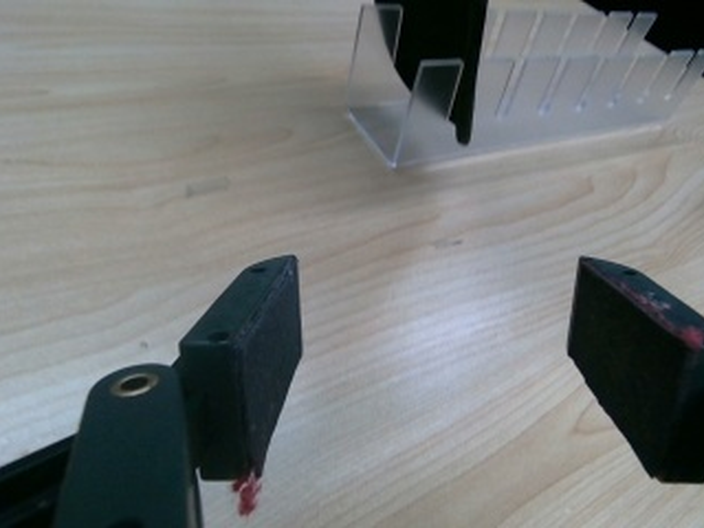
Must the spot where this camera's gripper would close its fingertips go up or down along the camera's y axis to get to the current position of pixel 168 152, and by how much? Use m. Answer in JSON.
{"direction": "up", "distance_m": 0.066}

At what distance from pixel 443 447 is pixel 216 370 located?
132 millimetres

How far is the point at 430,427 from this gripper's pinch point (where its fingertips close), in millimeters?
90

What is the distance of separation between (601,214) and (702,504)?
176 mm

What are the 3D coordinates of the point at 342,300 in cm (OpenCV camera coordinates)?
(-0.4, 1.6, 21.6)

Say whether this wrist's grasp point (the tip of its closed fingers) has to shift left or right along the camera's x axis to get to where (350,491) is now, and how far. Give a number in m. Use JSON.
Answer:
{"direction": "left", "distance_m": 0.019}

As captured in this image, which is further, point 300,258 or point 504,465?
point 300,258

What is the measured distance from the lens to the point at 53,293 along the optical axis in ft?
0.63

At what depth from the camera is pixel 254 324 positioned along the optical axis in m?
0.08

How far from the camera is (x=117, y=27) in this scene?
0.34 metres

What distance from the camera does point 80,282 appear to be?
199 millimetres

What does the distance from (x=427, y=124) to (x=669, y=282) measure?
0.557 feet

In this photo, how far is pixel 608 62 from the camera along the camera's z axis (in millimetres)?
305

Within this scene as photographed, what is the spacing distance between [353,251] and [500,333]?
0.08 m

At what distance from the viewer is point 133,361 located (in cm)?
18.1

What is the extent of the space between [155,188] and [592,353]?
0.21 meters

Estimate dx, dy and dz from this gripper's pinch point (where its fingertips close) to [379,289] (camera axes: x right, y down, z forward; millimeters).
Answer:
(-6, 4, 112)

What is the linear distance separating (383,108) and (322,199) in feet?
0.35

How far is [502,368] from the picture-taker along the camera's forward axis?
8.11 inches

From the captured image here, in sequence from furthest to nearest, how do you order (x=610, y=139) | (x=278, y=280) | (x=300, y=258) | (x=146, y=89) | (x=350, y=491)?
(x=610, y=139) → (x=146, y=89) → (x=300, y=258) → (x=350, y=491) → (x=278, y=280)

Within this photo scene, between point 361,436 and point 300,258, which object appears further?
point 300,258

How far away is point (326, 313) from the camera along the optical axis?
0.21 metres

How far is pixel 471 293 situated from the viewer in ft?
0.76

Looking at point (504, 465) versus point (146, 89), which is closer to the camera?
point (504, 465)

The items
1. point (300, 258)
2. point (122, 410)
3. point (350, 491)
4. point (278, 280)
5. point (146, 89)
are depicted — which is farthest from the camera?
point (146, 89)

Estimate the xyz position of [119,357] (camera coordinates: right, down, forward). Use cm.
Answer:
(-8.4, 3.4, 18.1)

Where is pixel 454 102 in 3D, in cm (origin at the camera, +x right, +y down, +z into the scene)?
(5.8, -9.1, 26.5)
